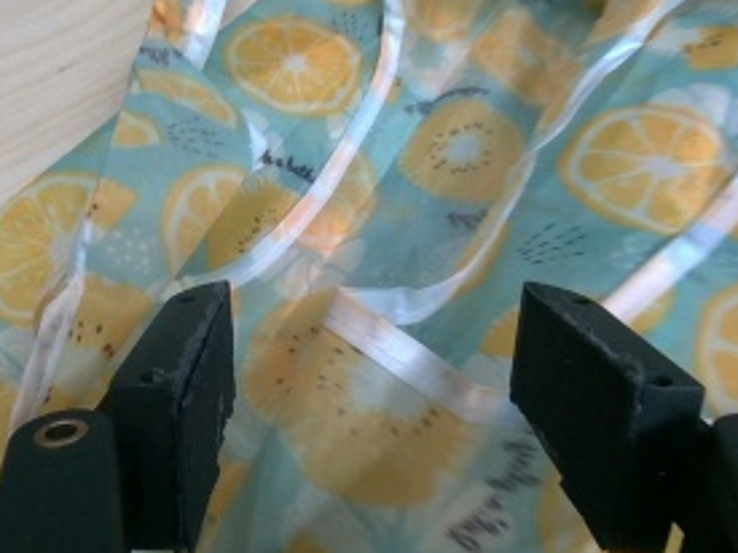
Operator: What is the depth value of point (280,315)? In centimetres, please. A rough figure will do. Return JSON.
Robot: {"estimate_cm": 18}
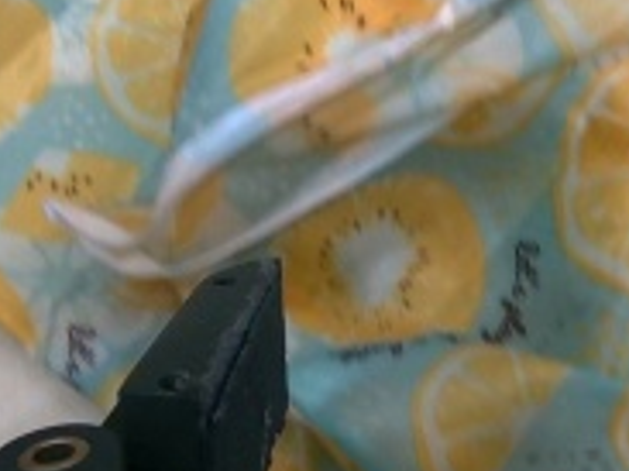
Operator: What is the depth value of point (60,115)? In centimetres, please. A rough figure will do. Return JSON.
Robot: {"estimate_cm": 19}
